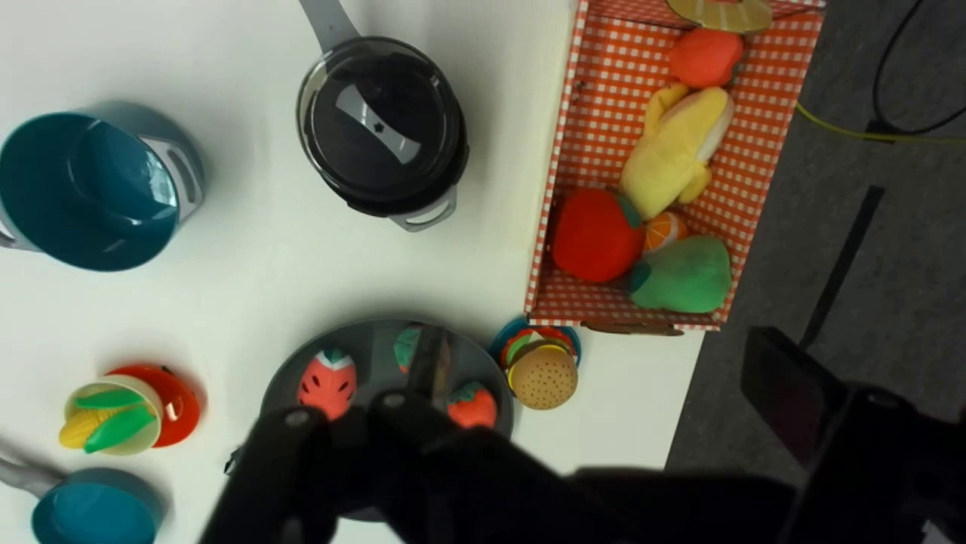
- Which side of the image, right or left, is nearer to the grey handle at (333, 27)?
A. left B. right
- A
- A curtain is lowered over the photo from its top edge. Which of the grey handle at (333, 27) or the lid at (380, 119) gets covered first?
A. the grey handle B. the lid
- A
